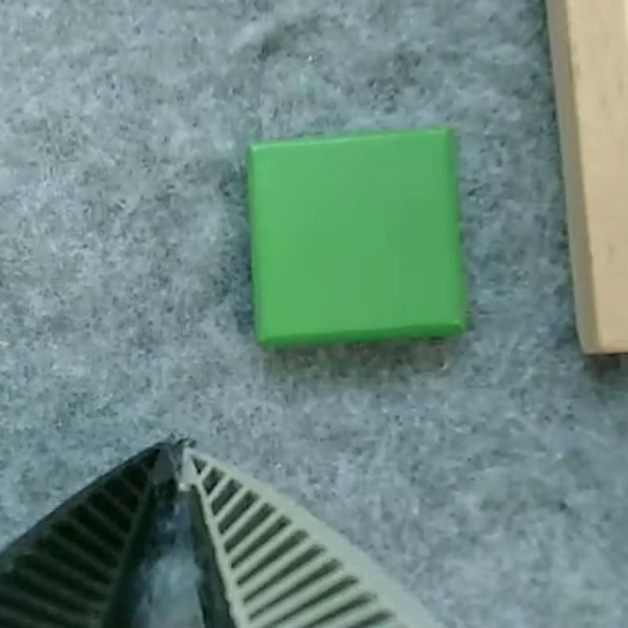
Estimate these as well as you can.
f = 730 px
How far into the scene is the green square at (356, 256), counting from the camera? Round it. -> Looks like 12 cm.
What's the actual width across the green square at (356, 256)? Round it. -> 3 cm wide.
